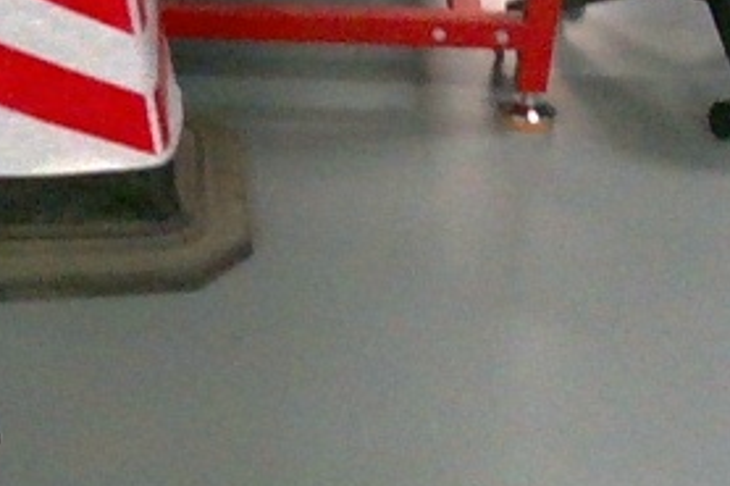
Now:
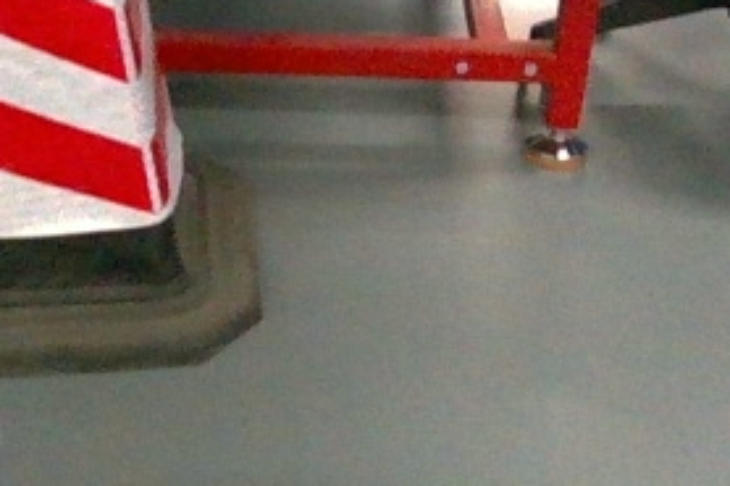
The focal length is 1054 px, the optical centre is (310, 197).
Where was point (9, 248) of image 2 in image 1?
[25, 186]
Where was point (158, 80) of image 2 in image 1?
[161, 37]
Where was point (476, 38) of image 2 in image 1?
[453, 8]
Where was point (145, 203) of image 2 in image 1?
[148, 145]
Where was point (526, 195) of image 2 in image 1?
[498, 152]
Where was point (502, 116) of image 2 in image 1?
[480, 84]
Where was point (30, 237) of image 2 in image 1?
[45, 175]
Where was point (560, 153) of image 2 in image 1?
[530, 116]
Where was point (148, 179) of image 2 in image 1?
[150, 124]
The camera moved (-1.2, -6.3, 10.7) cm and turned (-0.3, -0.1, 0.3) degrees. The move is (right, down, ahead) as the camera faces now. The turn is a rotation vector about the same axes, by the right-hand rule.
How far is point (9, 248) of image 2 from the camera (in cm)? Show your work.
Same point in image 1: (25, 186)
Lens distortion: small
Without the rotation = (25, 186) rotated by (0.3, 0.1, -0.3) degrees = (27, 182)
Shift in y = 182 - 248 = -66 px
Pixels from centre = 182 - 197 = -15 px
Depth = (focal length * move down - pixels from centre * move ahead) / shift = (1054 * (-6.3) - (-15) * 10.7) / (-66) = (-6640.2 - (-160.5)) / (-66) = -6479.7 / (-66) = 98.2 cm
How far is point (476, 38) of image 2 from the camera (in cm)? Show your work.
Same point in image 1: (453, 8)
Lens distortion: small
Without the rotation = (453, 8) rotated by (0.3, 0.1, -0.3) degrees = (454, 2)
Shift in y = 2 - 38 = -36 px
Pixels from centre = 2 - 197 = -195 px
Depth = (focal length * move down - pixels from centre * move ahead) / shift = (1054 * (-6.3) - (-195) * 10.7) / (-36) = (-6640.2 - (-2086.5)) / (-36) = -4553.7 / (-36) = 126.5 cm
